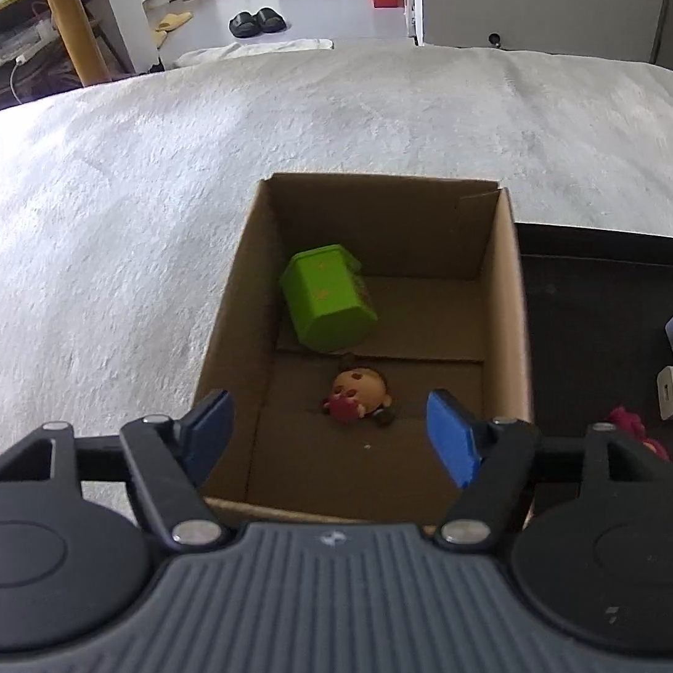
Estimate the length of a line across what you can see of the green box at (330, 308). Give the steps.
Physical span ≈ 6.8 cm
Edges: (312, 249), (343, 348)
Apparent span = √((343 − 312)² + (348 − 249)²) = 104 px
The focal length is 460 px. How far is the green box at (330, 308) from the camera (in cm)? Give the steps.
Distance = focal length × physical span / apparent span = 460 × 6.8 / 104 = 30.1 cm
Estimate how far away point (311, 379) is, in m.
0.303
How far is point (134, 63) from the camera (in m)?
1.569
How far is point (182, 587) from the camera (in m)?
0.048
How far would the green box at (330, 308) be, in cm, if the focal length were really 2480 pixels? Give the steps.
Distance = focal length × physical span / apparent span = 2480 × 6.8 / 104 = 162.2 cm
